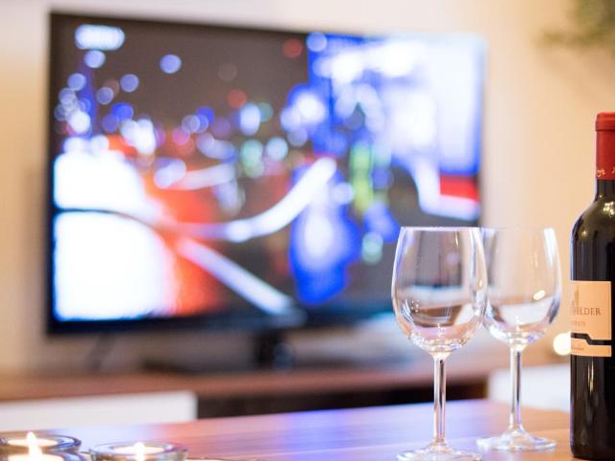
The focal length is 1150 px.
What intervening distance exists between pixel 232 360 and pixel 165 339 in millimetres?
216

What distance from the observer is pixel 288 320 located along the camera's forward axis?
11.2 ft

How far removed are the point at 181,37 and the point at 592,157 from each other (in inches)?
66.6

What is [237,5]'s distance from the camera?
141 inches

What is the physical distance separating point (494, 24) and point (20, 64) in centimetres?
168

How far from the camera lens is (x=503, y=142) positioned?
4053mm

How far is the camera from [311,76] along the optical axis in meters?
3.42

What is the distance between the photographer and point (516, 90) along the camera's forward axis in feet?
13.4

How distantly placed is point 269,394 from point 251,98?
85cm

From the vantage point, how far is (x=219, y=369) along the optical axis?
126 inches

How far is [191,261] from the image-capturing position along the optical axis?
3.27 meters

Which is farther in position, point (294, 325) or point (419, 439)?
point (294, 325)

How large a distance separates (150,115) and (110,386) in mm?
762

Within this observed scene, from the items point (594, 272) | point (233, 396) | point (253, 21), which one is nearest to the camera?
point (594, 272)

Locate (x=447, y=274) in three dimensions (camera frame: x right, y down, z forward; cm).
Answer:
(13, 4, 110)

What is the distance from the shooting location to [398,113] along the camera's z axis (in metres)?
3.55

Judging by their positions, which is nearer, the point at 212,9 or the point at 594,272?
the point at 594,272

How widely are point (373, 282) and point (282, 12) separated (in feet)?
2.99

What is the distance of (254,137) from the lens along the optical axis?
131 inches

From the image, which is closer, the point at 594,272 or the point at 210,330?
the point at 594,272

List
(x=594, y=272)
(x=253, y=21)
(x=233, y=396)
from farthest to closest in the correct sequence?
(x=253, y=21), (x=233, y=396), (x=594, y=272)

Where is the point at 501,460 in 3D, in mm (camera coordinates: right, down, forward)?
(191, 226, 1118)

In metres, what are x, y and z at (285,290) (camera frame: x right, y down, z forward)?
(-0.06, 0.18, 3.40)
